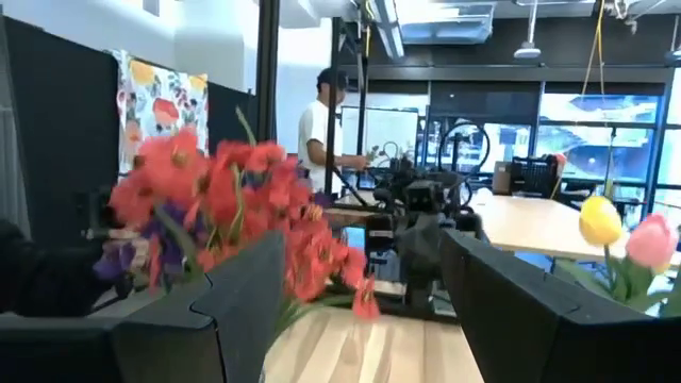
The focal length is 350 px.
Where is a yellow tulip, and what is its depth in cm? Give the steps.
Pixel: (599, 216)
Endpoints: (600, 196), (600, 245)
Span in pixels = 245 − 196 = 49 px
Real span ≈ 4.7 cm
Distance from the camera = focal length × real span / span in pixels = 350 × 4.7 / 49 = 33.6 cm
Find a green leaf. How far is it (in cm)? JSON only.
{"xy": [578, 272], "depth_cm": 38.4}
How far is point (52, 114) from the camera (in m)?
1.977
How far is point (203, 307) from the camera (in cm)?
6.1
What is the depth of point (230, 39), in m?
3.570
